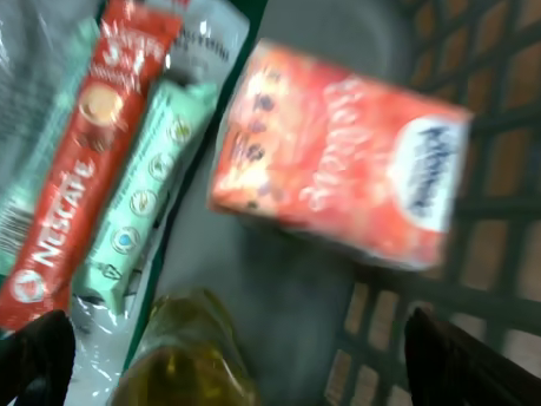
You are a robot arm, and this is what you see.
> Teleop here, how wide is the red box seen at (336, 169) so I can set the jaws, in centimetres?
5.2 cm
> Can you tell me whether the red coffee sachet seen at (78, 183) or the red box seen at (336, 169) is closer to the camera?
the red box
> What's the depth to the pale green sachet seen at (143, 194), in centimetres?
17.7 cm
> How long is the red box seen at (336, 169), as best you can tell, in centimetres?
7.4 cm
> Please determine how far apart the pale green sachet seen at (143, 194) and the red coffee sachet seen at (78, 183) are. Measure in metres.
0.028 m
